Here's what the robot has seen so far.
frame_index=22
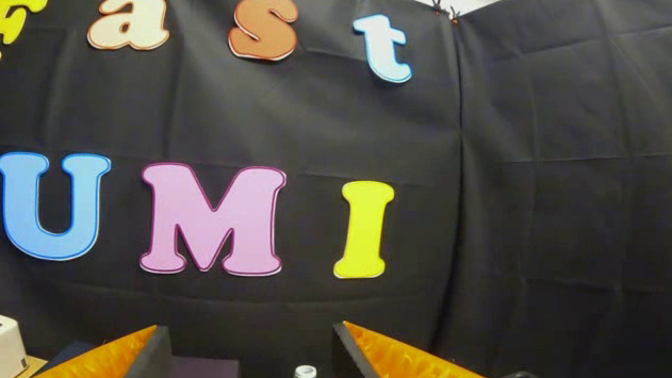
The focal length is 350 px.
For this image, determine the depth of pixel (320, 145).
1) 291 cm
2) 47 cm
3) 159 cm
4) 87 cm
4)
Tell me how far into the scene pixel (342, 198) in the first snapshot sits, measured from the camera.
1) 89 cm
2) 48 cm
1)
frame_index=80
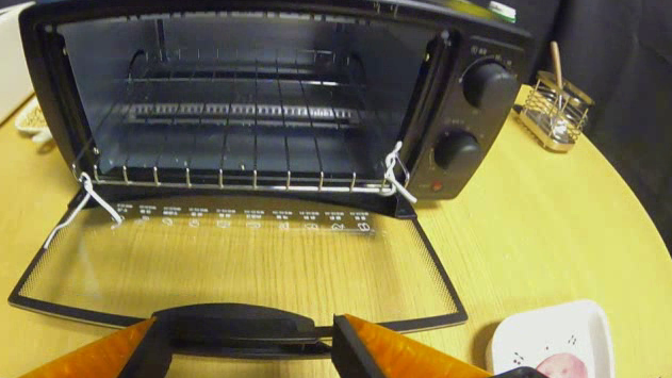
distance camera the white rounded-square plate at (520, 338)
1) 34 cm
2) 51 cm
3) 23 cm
3)
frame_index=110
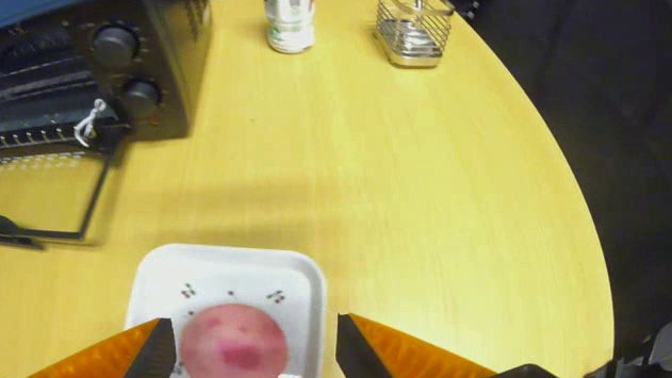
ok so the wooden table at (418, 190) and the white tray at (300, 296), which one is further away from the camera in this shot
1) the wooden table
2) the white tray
1)
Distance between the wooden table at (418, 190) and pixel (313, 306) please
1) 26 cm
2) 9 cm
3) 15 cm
3)
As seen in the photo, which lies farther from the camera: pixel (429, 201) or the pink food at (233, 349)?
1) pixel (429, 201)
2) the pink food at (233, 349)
1)
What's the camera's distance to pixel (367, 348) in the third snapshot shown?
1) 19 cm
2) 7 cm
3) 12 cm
3)
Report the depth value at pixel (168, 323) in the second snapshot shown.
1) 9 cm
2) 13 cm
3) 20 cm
2)
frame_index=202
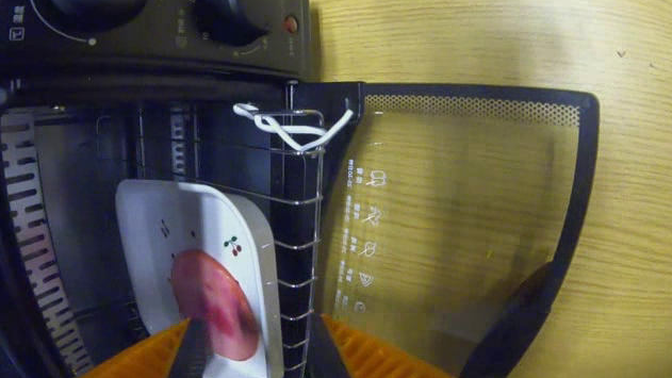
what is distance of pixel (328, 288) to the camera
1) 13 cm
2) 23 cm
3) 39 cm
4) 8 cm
2)
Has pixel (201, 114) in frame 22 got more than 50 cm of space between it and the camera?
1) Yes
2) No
1)
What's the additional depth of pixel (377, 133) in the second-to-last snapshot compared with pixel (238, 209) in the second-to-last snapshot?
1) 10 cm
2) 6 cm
2)
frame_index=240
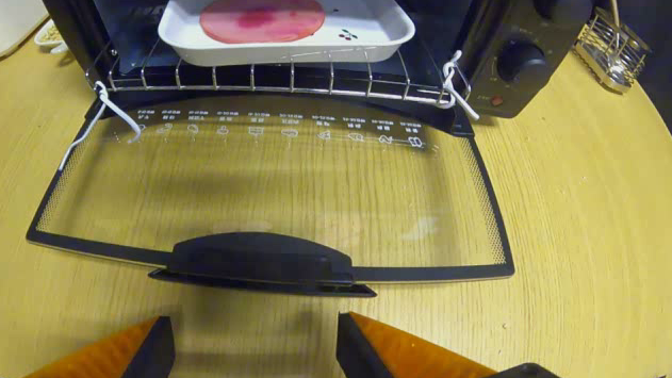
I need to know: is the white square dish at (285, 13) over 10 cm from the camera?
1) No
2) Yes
2)
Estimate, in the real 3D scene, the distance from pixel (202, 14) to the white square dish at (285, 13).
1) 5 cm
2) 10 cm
1)
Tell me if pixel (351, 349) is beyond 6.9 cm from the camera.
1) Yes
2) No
1)
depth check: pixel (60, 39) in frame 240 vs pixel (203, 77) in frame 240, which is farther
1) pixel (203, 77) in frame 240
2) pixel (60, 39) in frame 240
2)
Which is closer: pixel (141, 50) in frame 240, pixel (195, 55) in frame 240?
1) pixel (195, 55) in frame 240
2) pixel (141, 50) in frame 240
1)
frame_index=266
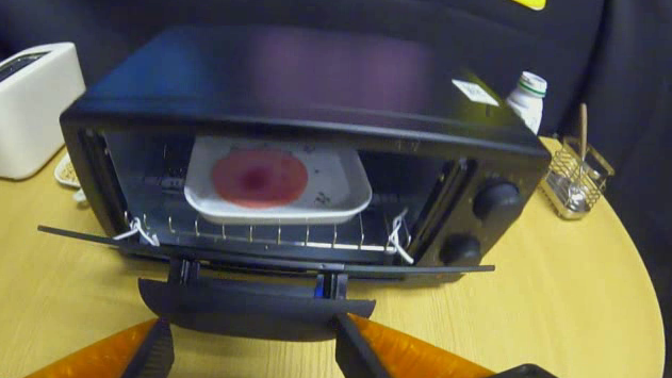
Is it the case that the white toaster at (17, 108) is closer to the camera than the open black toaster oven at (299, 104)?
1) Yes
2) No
2)
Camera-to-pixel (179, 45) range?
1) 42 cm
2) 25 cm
2)
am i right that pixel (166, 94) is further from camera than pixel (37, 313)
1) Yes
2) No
2)
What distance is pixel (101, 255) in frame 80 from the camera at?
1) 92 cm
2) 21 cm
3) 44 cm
2)
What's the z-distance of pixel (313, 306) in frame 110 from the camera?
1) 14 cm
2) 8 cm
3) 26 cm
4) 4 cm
3)
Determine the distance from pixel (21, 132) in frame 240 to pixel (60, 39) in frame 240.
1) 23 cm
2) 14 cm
2)
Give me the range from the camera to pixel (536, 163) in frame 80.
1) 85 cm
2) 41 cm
2)
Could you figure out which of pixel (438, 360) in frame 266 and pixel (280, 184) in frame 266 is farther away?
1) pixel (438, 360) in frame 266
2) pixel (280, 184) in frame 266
2)
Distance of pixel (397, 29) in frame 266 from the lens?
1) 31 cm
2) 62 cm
2)
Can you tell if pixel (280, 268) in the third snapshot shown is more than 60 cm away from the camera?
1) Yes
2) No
2)
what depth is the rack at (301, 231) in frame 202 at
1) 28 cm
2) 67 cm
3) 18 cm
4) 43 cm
3)
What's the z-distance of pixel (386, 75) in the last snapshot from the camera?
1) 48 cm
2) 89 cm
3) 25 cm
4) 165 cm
3)
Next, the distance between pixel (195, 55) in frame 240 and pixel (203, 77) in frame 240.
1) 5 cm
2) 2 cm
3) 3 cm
3)
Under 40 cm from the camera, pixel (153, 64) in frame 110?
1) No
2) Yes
2)
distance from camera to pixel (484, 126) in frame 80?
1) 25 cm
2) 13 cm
1)
